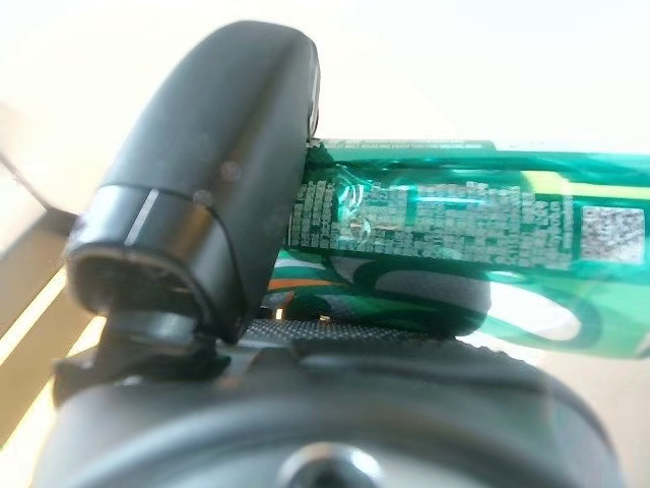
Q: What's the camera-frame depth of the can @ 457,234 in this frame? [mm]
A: 70 mm
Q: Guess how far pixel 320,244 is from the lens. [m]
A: 0.07 m
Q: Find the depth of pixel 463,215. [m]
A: 0.07 m
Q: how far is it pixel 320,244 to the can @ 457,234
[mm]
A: 31 mm
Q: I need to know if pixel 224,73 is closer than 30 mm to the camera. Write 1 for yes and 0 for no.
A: 0
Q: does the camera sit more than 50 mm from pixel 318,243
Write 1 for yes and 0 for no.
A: 1
